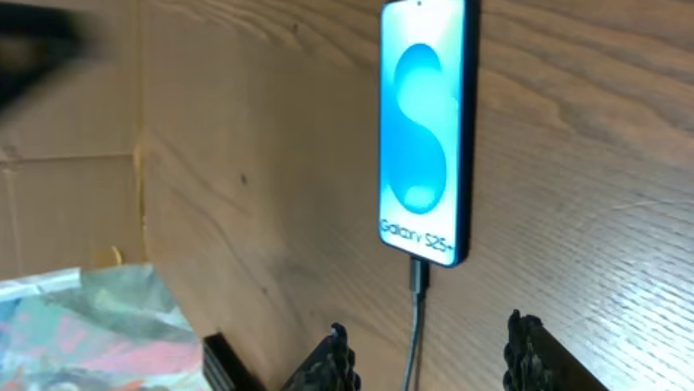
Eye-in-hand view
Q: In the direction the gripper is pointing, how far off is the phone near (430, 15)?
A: 21.3 cm
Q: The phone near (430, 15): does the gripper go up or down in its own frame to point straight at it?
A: up
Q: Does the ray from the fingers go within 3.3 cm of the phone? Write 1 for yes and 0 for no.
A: 0
